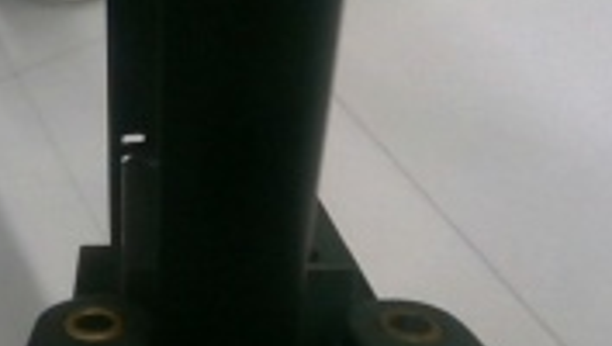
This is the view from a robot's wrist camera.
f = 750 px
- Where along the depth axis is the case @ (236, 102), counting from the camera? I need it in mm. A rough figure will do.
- Approximately 57 millimeters.
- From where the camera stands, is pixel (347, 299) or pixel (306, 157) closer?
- Pixel (306, 157).
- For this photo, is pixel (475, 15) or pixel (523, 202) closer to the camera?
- Pixel (523, 202).
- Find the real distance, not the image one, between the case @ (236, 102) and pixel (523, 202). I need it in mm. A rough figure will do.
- Approximately 197 millimeters.
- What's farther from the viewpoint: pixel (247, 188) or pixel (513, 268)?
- Pixel (513, 268).
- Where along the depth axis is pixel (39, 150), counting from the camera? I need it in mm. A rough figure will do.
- Approximately 244 millimeters.
